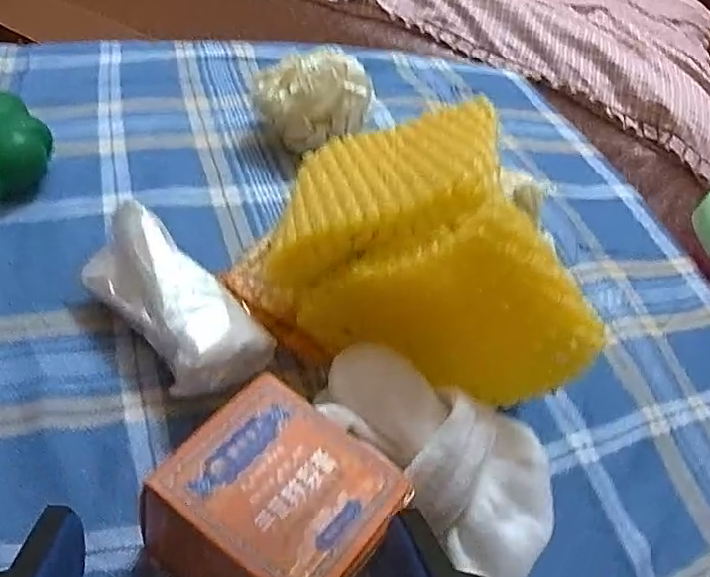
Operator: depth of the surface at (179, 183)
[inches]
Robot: ~10.3 in
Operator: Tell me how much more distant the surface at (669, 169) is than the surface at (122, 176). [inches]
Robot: ~18.1 in
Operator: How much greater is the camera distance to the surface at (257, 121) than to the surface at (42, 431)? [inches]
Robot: ~5.9 in
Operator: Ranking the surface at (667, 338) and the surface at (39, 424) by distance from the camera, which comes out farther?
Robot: the surface at (667, 338)
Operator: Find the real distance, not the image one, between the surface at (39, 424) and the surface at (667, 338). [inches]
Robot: ~11.0 in
